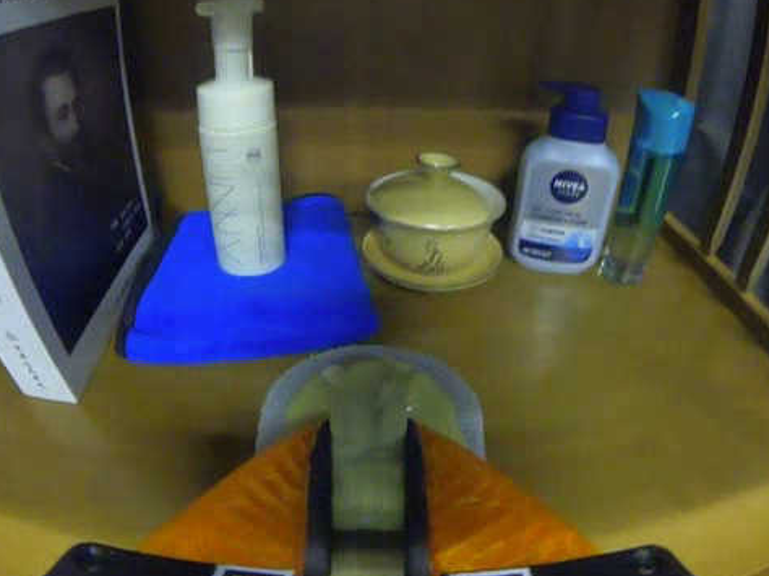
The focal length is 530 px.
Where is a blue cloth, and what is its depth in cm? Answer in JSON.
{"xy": [214, 317], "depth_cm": 25.6}
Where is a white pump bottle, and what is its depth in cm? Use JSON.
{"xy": [236, 98], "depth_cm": 25.4}
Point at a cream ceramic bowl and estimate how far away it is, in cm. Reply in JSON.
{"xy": [438, 208], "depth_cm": 28.6}
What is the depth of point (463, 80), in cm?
35.7
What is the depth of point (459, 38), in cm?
34.1
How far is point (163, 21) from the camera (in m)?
0.32
